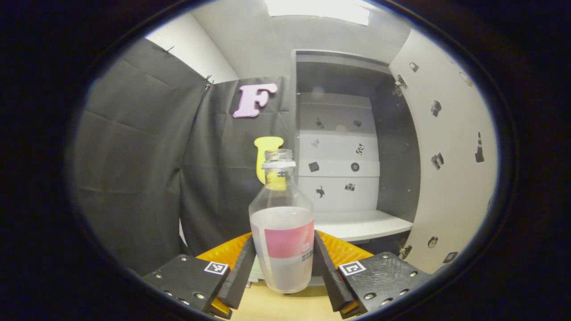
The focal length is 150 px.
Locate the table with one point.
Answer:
(267, 307)

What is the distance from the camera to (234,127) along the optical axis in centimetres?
88.5

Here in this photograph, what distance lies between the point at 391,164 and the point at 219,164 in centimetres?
90.7

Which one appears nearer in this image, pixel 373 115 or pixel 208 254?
pixel 208 254

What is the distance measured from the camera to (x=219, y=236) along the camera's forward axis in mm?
762

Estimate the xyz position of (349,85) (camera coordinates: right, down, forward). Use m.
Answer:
(0.303, -0.404, 0.527)

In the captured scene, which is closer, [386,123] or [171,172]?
[386,123]

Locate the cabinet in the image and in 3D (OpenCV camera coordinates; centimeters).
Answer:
(348, 147), at (28.6, -7.4, 59.5)

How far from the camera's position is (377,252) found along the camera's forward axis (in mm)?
379

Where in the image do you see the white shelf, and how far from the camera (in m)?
(361, 225), 0.361 m

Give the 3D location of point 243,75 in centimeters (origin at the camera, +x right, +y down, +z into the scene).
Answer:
(-86.9, -207.3, 238.5)

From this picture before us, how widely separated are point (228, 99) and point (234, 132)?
1.197ft

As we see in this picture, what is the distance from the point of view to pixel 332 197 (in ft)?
1.869

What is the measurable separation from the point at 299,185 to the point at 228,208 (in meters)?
0.485

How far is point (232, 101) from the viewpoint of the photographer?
94.4 centimetres

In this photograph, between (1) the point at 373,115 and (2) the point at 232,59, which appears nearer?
(1) the point at 373,115

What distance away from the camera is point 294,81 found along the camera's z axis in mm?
333

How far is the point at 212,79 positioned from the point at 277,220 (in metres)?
1.569

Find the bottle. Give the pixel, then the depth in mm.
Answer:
[283,232], 95 mm

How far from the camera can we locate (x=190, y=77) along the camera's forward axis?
788 millimetres

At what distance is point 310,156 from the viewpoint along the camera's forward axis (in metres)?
0.613
